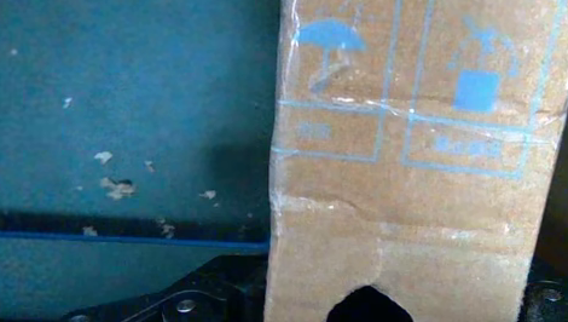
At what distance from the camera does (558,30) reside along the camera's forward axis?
0.309 feet

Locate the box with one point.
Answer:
(422, 160)

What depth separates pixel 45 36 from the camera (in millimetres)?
235

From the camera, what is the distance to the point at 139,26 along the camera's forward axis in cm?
23.4

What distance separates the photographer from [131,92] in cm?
24.0

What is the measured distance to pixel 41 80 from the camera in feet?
0.78

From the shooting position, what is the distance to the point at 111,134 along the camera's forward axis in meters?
0.24

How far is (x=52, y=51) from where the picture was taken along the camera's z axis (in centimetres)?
23.7
